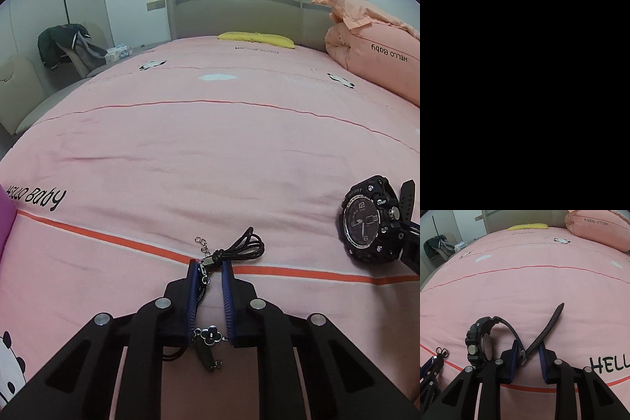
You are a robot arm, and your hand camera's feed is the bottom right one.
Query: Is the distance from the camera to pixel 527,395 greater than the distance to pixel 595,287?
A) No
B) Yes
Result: A
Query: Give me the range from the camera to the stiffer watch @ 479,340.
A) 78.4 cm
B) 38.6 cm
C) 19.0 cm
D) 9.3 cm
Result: D
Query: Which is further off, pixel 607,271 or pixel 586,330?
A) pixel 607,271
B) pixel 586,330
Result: A
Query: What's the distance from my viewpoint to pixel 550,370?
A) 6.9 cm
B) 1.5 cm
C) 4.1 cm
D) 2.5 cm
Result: A
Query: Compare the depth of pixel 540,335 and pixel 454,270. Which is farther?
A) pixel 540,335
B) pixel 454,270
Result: B
